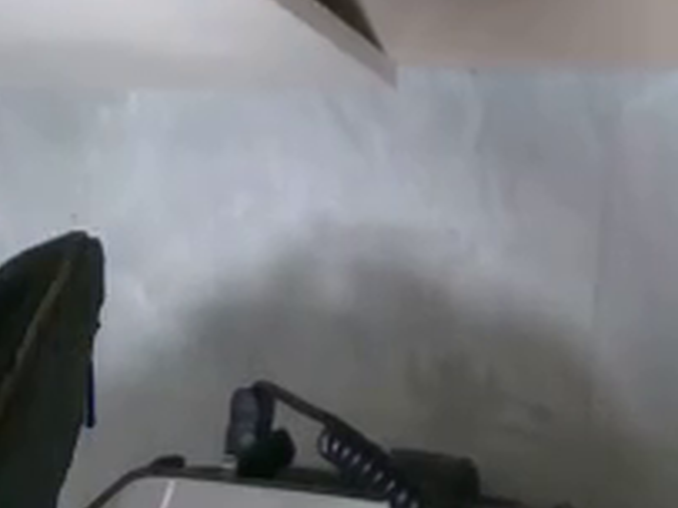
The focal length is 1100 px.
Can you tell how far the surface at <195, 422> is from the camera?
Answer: 88.7 centimeters
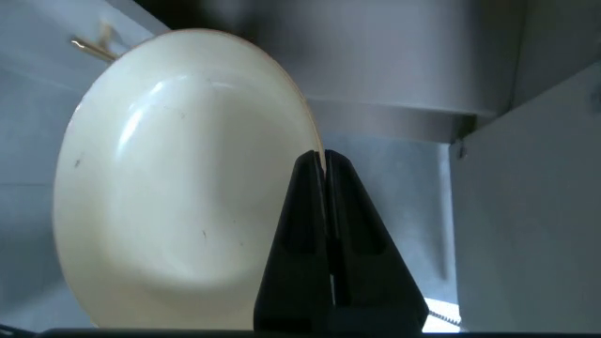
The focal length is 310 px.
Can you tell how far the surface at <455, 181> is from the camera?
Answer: 66.9 centimeters
